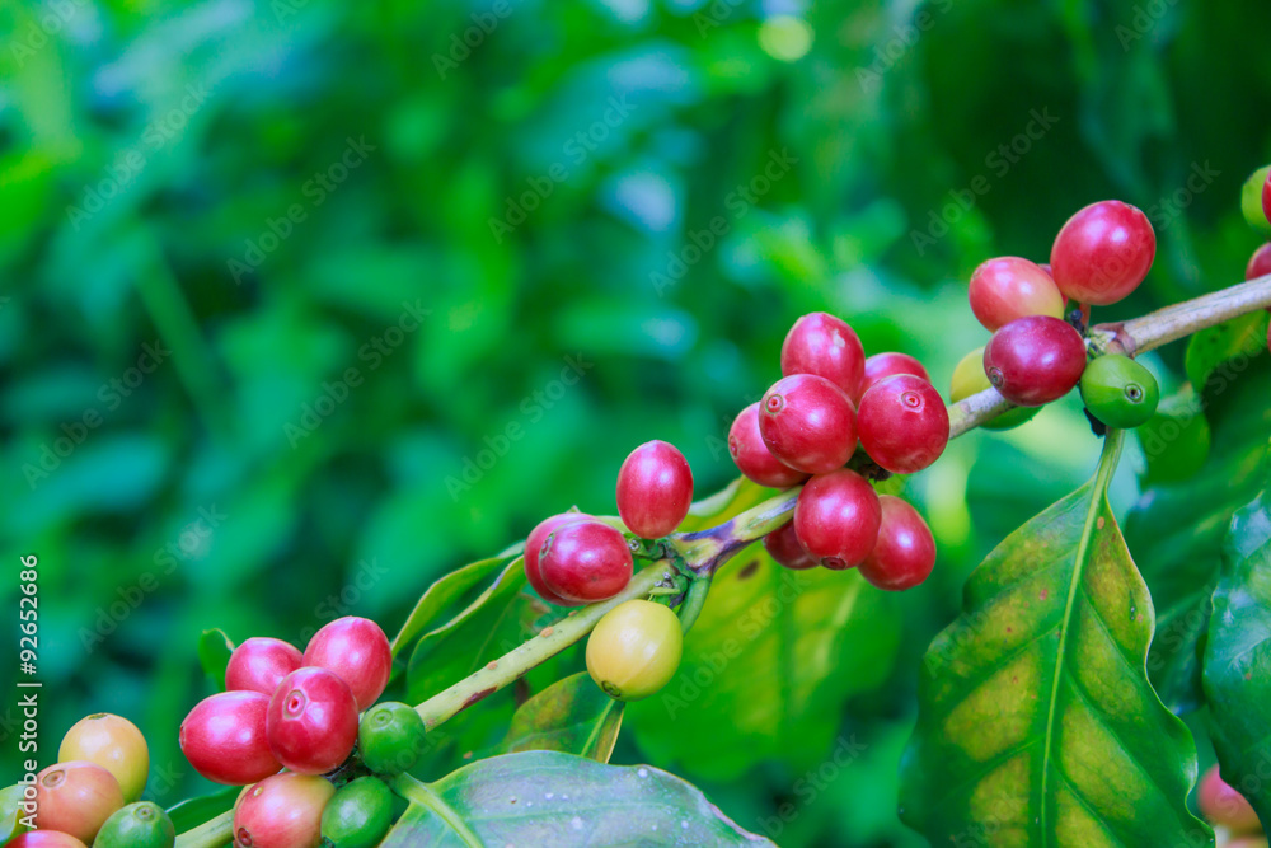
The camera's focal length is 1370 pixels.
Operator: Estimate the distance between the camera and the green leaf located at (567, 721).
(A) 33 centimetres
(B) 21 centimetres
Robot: B
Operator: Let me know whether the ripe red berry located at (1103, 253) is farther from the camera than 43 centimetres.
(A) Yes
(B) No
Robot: B
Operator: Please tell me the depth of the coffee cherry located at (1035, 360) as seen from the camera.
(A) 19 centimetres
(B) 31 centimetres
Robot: A
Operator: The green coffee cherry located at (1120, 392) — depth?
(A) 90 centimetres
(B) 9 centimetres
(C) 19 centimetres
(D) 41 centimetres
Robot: C
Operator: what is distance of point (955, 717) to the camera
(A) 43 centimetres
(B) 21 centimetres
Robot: B
